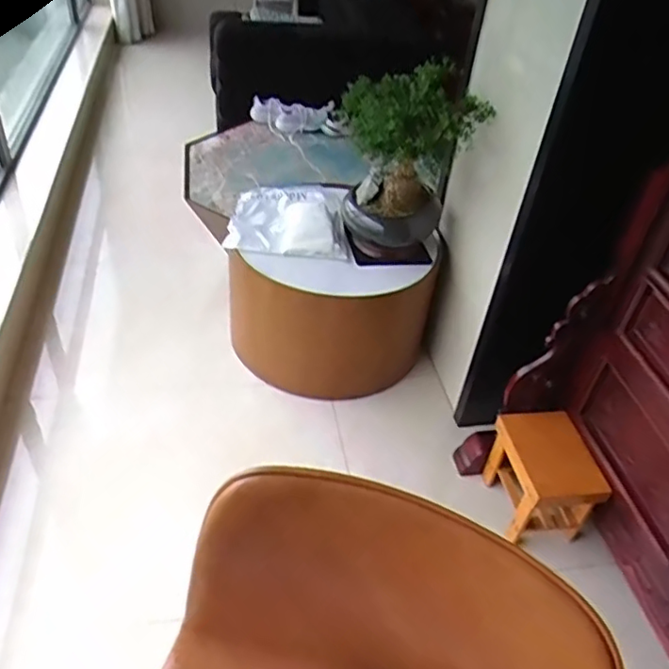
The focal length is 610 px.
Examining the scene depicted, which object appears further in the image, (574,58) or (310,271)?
(310,271)

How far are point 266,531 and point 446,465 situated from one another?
4.834 feet

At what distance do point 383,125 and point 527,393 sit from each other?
2.744 ft

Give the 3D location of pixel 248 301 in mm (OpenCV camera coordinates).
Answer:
(-262, -102, 1854)

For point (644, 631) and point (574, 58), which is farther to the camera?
point (644, 631)

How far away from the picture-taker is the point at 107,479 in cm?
248.0

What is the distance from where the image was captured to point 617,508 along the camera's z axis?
1551 millimetres

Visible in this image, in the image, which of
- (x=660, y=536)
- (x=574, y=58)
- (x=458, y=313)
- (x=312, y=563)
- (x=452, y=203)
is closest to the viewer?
(x=312, y=563)

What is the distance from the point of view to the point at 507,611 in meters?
0.415

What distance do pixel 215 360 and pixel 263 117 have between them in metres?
1.163

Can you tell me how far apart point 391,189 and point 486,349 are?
53.5 centimetres

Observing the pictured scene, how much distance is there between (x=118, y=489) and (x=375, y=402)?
1.177 meters

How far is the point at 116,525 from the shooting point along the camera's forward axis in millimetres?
2372

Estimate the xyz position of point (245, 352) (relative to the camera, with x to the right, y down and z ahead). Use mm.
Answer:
(-295, 61, 2019)

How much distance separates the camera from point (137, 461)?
8.146 feet

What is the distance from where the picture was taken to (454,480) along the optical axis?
1.866 meters

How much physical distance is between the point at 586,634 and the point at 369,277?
4.958ft

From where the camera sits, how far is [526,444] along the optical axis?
1542 millimetres

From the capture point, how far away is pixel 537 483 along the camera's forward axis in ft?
5.054

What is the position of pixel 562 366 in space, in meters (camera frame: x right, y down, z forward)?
(0.593, 0.082, 1.589)

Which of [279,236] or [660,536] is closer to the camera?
[660,536]

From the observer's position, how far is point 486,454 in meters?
1.787

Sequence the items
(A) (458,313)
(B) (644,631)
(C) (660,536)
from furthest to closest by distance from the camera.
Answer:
1. (A) (458,313)
2. (B) (644,631)
3. (C) (660,536)
